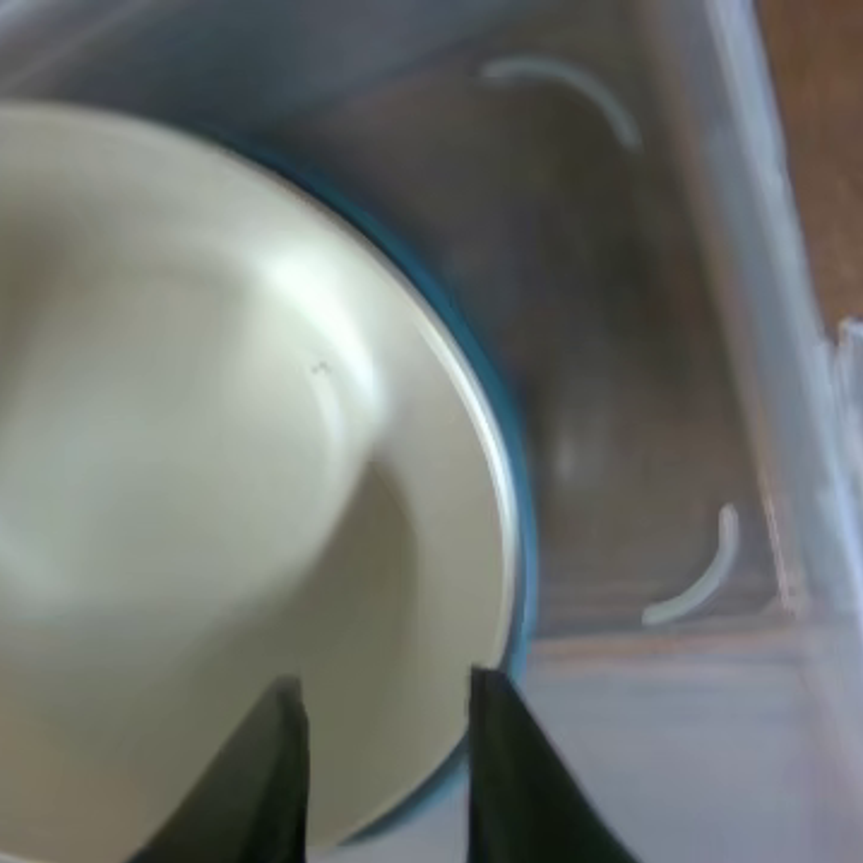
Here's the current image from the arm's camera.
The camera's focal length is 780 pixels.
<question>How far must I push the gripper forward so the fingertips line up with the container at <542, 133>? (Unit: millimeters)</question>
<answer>127 millimeters</answer>
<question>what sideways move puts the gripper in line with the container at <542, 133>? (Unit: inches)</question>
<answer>1.6 inches to the right</answer>
